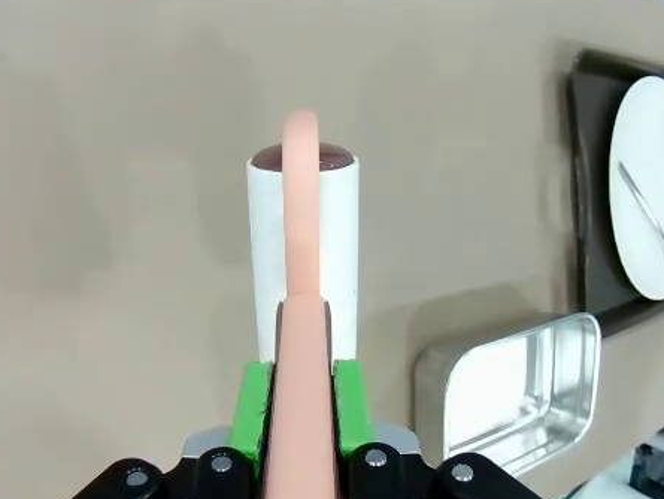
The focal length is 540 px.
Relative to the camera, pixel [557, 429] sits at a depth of 47 cm.
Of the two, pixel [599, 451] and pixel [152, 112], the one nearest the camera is pixel [152, 112].
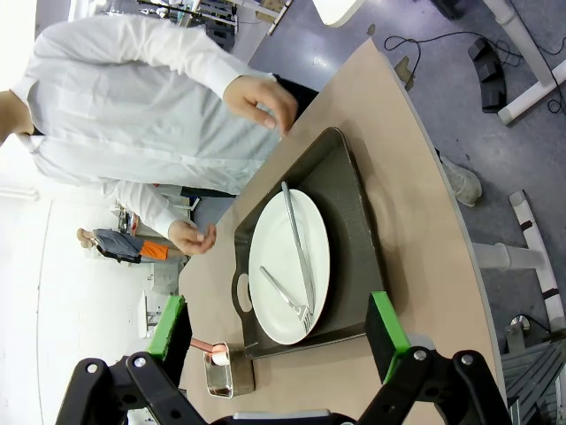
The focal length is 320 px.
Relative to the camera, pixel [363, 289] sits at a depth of 39 cm.
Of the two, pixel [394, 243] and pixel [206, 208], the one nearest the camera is pixel [394, 243].
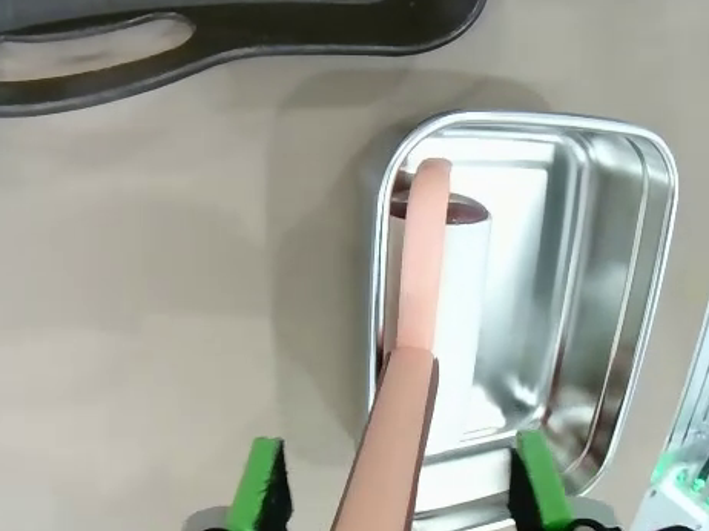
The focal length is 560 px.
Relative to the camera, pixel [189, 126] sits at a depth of 20 cm.
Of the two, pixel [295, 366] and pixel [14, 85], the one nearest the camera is pixel [14, 85].
